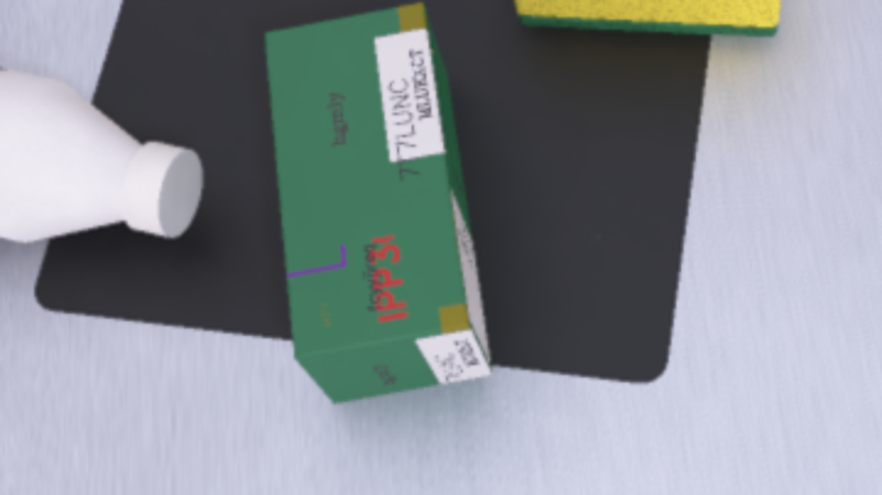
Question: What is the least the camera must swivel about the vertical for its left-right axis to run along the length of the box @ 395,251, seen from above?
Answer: 83°.

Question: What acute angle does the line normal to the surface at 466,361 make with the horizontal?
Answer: 0°.

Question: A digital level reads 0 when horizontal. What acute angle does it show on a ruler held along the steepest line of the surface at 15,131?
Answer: 24°.

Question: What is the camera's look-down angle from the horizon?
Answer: 65°.

